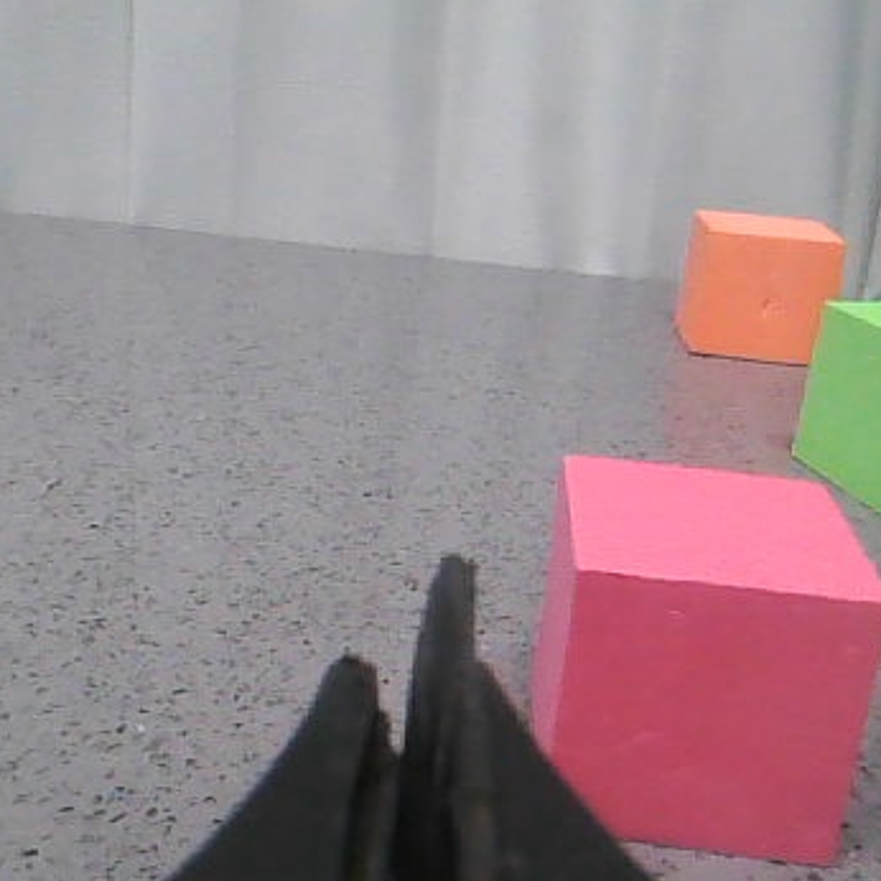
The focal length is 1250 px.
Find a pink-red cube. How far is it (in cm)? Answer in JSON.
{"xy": [706, 650], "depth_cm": 24.0}
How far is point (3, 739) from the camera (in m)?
0.269
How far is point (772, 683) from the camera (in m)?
0.241
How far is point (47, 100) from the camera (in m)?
0.738
